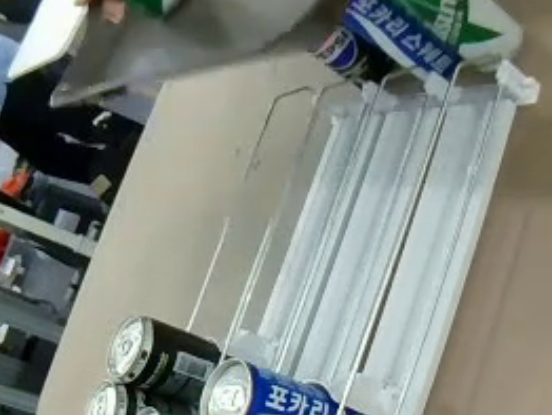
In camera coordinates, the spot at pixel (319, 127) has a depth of 30 inches.
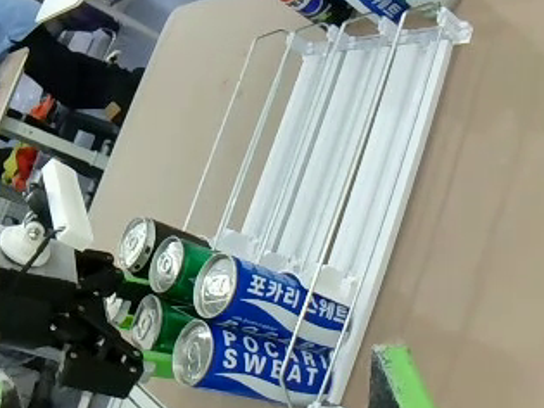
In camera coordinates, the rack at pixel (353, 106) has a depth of 25 inches.
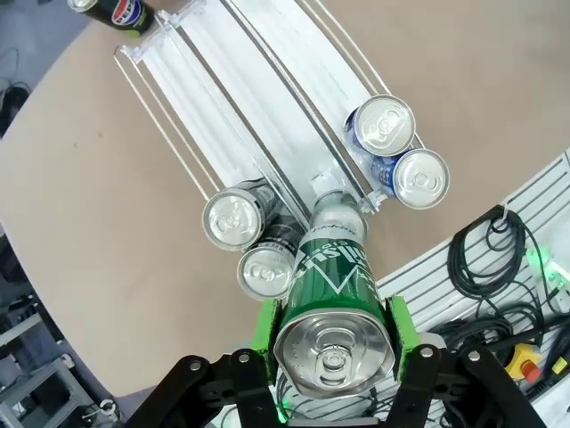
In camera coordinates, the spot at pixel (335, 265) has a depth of 6 inches.
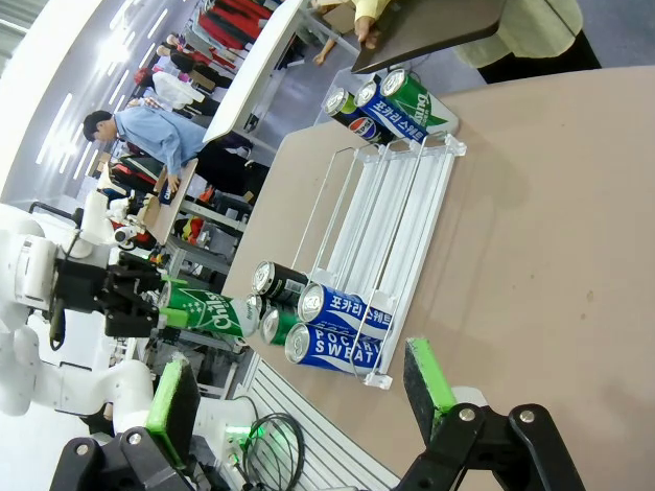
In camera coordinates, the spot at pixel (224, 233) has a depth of 150 inches.
